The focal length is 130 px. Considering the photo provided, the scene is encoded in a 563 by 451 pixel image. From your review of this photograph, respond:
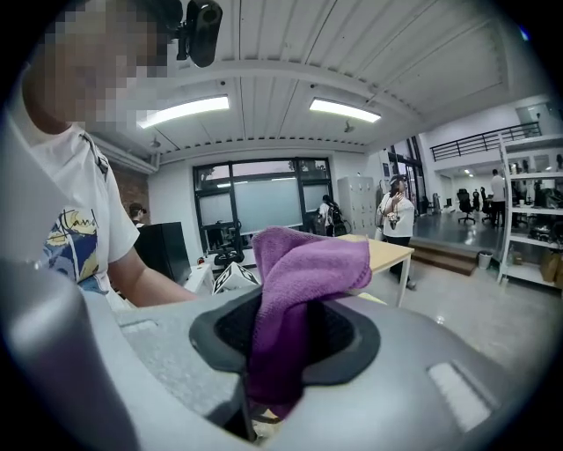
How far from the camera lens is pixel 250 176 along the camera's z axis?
3.038 m

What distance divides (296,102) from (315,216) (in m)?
2.523

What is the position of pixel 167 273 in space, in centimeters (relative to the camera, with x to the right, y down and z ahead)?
(-74.0, 31.7, 64.0)

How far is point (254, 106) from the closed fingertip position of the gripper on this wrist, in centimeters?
238.9

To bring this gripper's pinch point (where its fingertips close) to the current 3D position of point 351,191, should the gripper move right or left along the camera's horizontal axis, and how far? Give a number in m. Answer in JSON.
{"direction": "right", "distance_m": 1.527}

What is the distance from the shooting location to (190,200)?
8.289 feet

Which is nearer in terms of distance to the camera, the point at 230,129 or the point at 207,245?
the point at 230,129

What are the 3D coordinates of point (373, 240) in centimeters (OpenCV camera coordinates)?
(103.1, 20.4, 140.8)

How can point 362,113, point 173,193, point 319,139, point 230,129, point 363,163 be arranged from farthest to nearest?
point 363,163 > point 319,139 > point 173,193 > point 230,129 > point 362,113

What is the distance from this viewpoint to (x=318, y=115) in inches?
78.05

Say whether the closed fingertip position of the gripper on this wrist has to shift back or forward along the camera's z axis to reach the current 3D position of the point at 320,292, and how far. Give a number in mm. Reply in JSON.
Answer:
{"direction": "back", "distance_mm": 28}

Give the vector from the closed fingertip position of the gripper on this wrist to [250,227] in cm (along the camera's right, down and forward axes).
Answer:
(-85.5, 6.5, 302.6)

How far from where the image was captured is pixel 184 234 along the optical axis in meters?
2.535

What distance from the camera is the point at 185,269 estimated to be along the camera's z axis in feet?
2.841

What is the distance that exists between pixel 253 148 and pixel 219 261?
244.6 cm

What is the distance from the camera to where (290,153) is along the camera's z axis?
302.5cm

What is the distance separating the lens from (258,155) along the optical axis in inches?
114.82

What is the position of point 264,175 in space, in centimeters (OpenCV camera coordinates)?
(-53.0, -114.1, 311.0)

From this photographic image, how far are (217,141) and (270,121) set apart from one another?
1223mm

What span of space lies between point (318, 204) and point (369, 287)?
92.35 inches

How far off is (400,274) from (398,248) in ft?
3.604

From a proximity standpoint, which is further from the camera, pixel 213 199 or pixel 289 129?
pixel 213 199

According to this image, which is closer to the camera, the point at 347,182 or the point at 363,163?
the point at 347,182

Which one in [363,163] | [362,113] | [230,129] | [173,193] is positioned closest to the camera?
[362,113]

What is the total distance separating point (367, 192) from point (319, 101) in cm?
252.1

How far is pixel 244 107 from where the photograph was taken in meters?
1.582

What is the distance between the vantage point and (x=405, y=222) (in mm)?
1425
